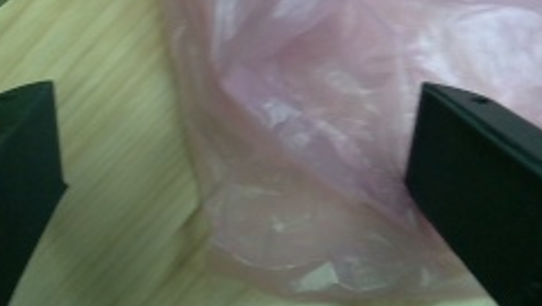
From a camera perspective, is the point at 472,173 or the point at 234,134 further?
the point at 234,134

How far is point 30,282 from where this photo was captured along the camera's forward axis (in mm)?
92

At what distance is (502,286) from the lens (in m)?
0.078

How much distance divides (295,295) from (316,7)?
5.9 centimetres

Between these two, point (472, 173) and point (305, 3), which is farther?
point (305, 3)

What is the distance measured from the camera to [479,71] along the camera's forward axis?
0.350 ft

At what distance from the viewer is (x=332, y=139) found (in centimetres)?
9.8

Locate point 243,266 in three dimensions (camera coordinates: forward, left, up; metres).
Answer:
(0.100, 0.006, -0.022)

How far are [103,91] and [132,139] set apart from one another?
0.014 metres

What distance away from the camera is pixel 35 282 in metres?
0.092

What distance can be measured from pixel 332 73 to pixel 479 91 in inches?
1.16

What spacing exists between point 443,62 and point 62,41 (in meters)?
0.086

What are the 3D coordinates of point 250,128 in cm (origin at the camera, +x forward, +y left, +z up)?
(10.2, 0.4, 0.5)

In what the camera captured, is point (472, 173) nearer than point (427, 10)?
Yes

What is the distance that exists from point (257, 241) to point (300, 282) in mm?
11

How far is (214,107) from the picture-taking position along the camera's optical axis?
10.4 centimetres

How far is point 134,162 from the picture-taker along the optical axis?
0.104 m

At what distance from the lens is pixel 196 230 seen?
101mm

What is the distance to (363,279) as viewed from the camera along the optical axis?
0.102 meters

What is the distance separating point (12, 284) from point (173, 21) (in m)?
0.068

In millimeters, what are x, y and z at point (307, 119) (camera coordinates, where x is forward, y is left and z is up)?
(98, -7, 7)
